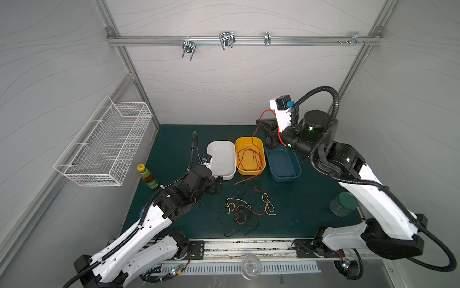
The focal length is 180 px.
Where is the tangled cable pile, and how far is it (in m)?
(242, 210), 0.850 m
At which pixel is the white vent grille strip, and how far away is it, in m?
(185, 268), 0.704 m
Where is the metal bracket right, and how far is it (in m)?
(354, 38), 0.783 m
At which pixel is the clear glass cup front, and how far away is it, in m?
(251, 264), 0.648 m
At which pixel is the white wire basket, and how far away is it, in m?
(103, 153), 0.690 m
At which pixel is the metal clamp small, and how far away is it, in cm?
(267, 41), 79.5 cm
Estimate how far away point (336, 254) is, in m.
0.74
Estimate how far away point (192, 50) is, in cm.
80.0
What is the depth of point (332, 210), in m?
0.86
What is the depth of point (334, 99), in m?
0.32
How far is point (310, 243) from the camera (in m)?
0.76
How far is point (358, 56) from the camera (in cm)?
90.0
